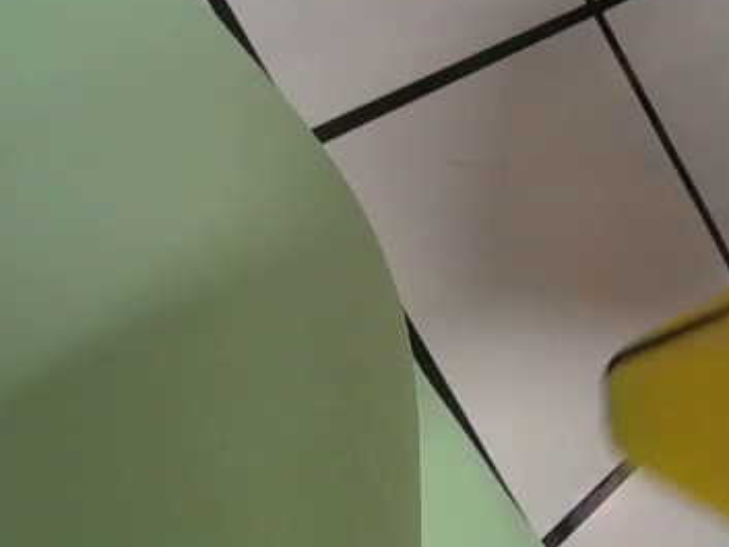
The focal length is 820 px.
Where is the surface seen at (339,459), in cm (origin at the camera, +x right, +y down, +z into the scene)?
(-0.5, 3.6, 15.7)

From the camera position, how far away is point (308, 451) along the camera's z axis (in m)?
0.154

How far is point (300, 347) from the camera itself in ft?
0.520

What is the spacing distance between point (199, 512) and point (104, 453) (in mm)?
19

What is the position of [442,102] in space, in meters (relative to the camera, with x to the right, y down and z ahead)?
(0.018, -0.039, 0.188)

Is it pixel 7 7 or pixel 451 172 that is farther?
pixel 451 172

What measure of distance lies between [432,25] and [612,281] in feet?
0.246

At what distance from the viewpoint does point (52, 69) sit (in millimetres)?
150

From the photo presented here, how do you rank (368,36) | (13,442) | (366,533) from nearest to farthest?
(13,442) → (366,533) → (368,36)

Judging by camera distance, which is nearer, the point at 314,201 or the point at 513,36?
the point at 314,201

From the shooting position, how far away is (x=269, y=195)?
0.535 feet

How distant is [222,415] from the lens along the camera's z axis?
5.85 inches

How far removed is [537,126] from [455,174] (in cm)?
2.9

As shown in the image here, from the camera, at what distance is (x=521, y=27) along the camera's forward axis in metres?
0.204

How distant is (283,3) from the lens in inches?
6.87

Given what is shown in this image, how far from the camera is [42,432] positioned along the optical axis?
5.32 inches

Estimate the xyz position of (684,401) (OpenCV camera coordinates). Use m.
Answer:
(0.046, 0.018, 0.114)

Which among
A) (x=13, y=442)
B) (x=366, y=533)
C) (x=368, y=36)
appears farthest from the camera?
(x=368, y=36)

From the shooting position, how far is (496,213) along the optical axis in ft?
0.615

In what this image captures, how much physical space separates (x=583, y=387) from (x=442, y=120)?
6.9 centimetres

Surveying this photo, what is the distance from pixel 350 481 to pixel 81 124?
0.082 m

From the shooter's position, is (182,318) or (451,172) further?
(451,172)

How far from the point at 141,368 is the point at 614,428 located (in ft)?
0.265
